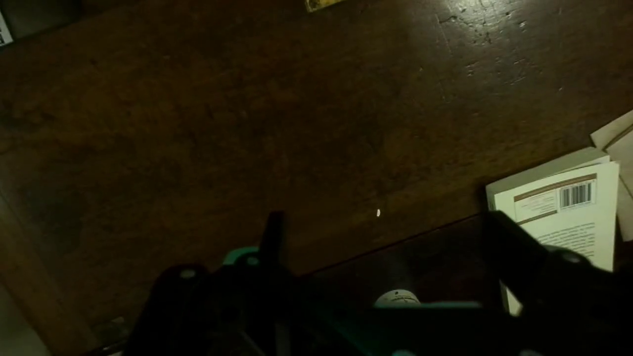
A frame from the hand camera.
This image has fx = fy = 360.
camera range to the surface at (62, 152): 353 millimetres
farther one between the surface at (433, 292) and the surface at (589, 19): the surface at (433, 292)
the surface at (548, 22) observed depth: 346 millimetres
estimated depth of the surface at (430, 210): 409 millimetres
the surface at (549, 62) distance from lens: 359 millimetres
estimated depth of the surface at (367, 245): 419 millimetres
